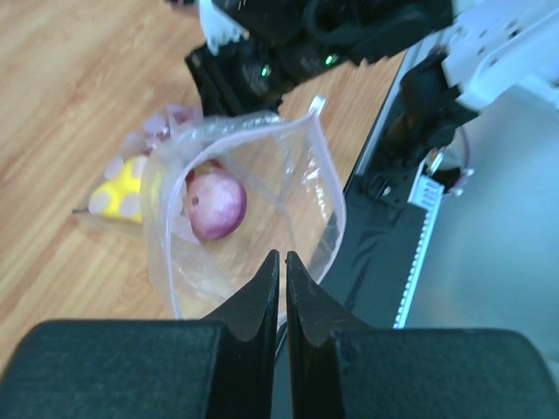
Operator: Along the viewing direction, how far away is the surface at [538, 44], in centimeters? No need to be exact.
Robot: 30
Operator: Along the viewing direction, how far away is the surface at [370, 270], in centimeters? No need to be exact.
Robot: 43
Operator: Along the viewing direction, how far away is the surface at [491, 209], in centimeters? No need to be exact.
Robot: 50
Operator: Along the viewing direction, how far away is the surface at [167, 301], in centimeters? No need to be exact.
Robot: 36
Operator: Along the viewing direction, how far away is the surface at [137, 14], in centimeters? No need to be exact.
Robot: 50
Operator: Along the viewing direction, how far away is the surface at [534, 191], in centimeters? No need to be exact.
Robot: 53
